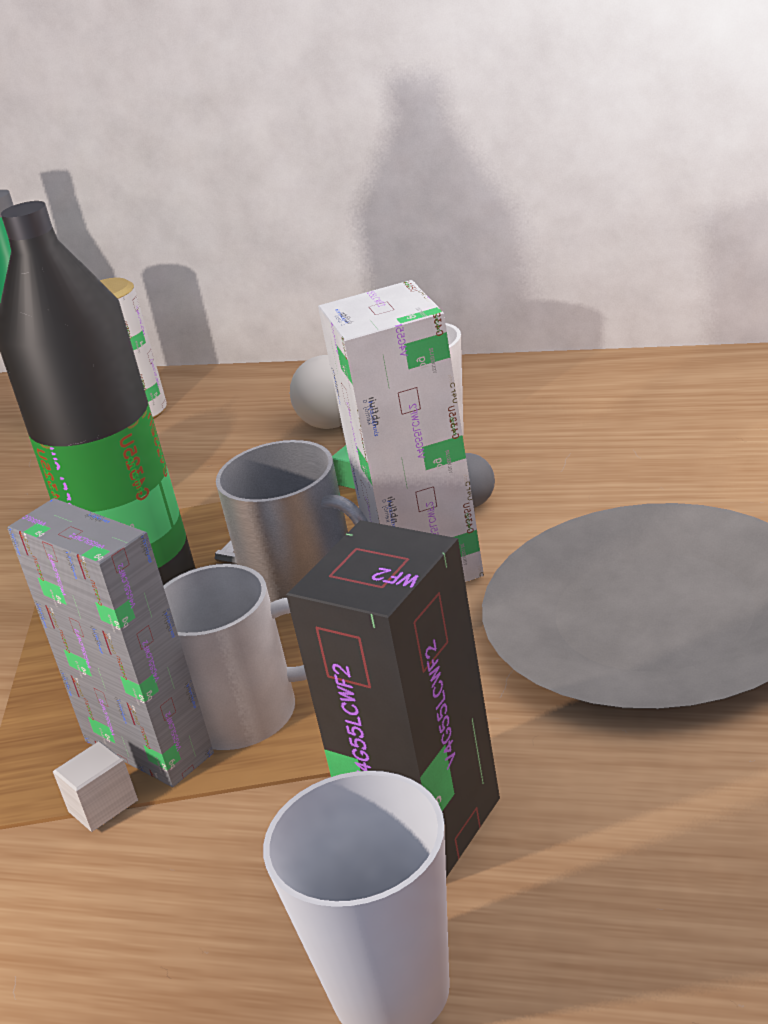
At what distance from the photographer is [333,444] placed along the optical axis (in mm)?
1217

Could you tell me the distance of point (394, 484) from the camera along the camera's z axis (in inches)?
36.96

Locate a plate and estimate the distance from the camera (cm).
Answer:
(637, 606), 93.6 cm

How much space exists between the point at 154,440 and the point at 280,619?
6.26 inches

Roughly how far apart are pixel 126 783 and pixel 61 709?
0.127 m

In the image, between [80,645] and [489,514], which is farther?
[489,514]

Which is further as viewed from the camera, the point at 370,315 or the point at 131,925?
the point at 370,315

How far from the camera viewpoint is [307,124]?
124.1cm

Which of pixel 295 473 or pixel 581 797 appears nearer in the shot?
pixel 581 797

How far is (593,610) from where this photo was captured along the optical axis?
0.941 metres

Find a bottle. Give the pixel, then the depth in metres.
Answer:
(83, 389), 0.922 metres

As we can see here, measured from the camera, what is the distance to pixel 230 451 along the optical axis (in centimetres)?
123.8

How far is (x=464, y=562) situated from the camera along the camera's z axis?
3.239 ft

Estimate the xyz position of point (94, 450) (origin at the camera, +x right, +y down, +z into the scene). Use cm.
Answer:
(-20.1, -4.3, 94.5)

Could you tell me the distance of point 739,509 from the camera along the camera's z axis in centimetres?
102.4

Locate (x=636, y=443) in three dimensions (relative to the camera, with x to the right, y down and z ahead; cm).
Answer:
(21.0, -5.7, 113.1)

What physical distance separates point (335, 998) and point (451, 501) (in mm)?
388

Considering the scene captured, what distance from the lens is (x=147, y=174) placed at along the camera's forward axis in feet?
4.294

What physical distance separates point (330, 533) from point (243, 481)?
0.087 metres
